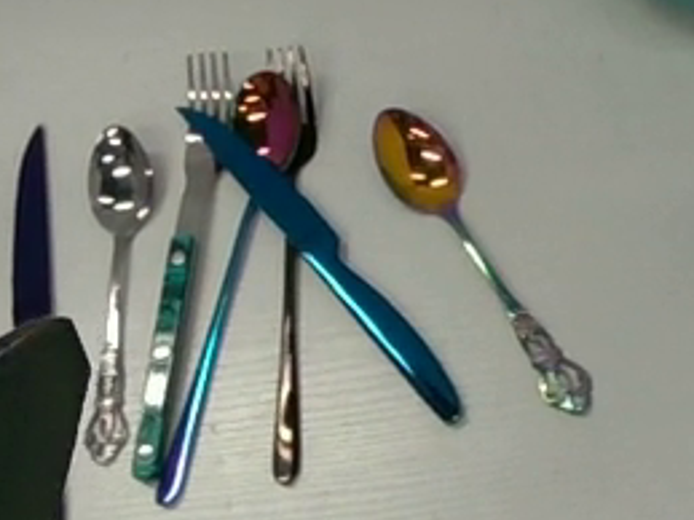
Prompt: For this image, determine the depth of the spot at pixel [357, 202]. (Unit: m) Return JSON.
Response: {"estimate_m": 0.501}

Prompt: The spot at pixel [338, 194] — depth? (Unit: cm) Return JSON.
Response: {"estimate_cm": 50.5}

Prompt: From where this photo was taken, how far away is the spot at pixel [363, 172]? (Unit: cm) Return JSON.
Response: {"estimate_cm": 50.7}

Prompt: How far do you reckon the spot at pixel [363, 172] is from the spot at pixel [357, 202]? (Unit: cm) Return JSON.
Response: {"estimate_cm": 1.6}

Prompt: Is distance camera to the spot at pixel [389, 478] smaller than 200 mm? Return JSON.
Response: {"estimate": false}

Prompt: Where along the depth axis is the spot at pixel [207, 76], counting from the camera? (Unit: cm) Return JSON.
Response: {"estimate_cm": 55.1}

